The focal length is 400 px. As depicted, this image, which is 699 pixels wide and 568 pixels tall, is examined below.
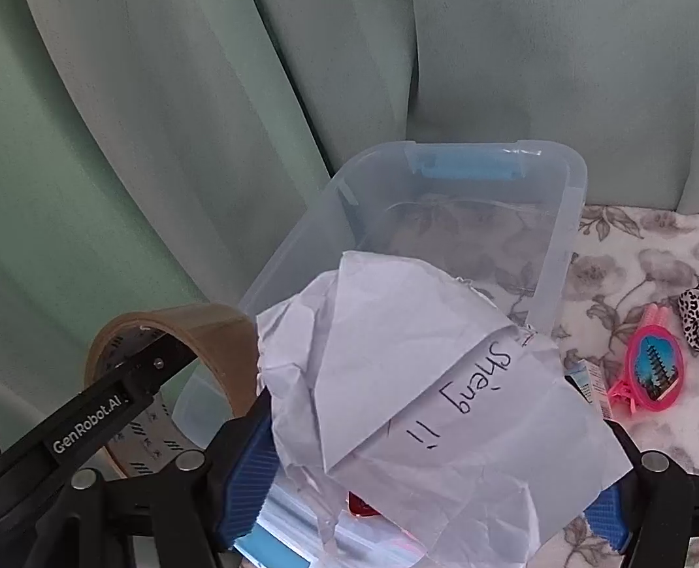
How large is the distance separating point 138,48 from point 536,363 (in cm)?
32.5

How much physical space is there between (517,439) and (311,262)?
0.267m

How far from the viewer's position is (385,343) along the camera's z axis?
0.276 feet

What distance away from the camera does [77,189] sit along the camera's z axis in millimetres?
283

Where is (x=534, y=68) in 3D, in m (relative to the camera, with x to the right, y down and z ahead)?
(0.145, -0.178, 0.268)

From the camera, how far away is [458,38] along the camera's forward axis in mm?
277

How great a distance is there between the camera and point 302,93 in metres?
0.350

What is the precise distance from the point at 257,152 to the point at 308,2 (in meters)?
0.140

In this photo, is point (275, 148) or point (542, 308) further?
point (275, 148)

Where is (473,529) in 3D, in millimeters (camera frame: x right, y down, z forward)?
(24, 52, 70)

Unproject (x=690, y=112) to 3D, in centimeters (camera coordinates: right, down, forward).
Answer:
(28.4, -14.8, 22.5)

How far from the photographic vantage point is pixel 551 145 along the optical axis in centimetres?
25.0

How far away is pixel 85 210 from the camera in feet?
0.972

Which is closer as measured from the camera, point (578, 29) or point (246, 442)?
point (246, 442)

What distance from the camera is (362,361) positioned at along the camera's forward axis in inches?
3.32

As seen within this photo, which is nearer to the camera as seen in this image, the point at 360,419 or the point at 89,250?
the point at 360,419

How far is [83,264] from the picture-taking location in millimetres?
318

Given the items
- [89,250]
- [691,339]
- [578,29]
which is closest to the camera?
[578,29]

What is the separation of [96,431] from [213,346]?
62 millimetres

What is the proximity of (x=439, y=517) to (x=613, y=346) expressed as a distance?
0.302 m

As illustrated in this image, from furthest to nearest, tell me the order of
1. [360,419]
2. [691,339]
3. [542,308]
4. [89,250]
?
[89,250], [691,339], [542,308], [360,419]

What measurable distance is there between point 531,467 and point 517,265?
357mm

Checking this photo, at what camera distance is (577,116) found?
11.36 inches
